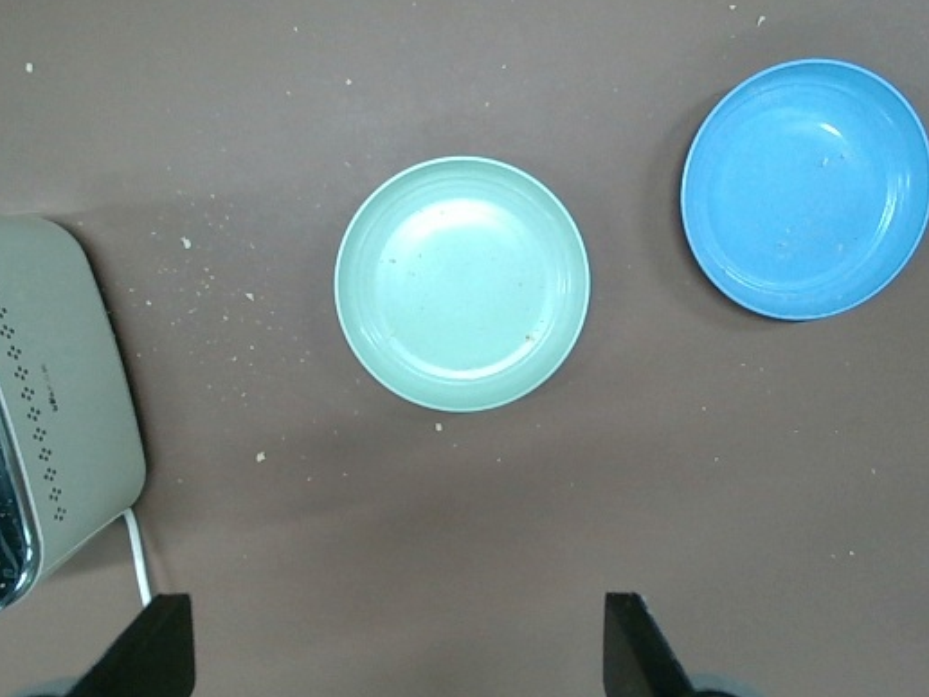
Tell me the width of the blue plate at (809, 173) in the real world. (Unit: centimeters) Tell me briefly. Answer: The physical width of the blue plate at (809, 173) comes out to 19.6 centimeters.
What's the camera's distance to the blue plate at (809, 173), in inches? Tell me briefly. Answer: The depth of the blue plate at (809, 173) is 21.5 inches.
